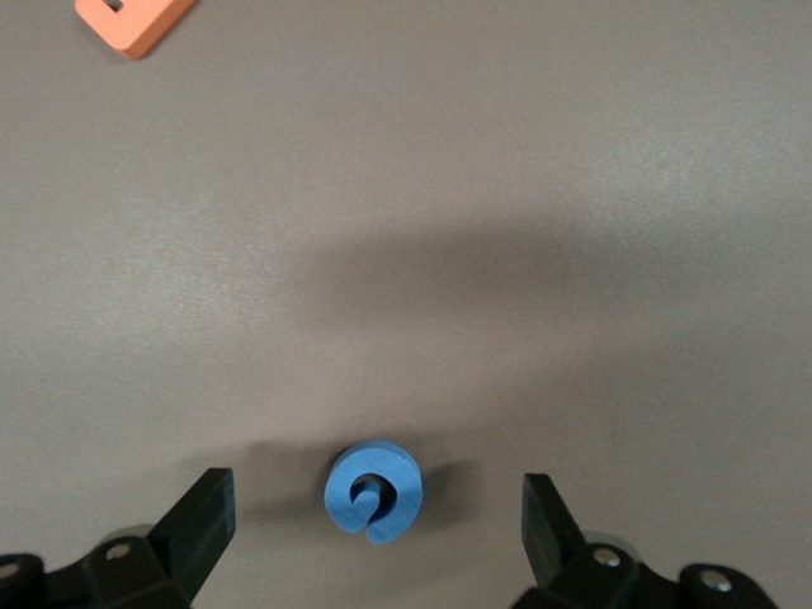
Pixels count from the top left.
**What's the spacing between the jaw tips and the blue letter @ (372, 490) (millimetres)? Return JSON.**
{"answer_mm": 3}

